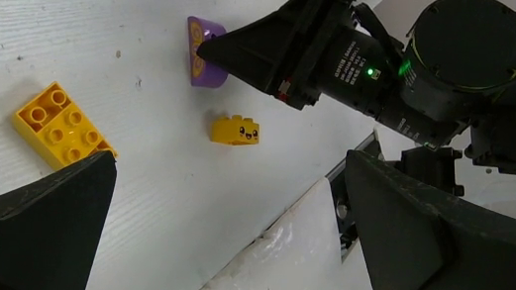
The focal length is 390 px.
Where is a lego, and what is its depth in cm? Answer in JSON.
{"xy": [51, 123], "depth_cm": 22.9}
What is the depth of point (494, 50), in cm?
20.3
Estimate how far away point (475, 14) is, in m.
0.207
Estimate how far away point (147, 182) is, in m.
0.299
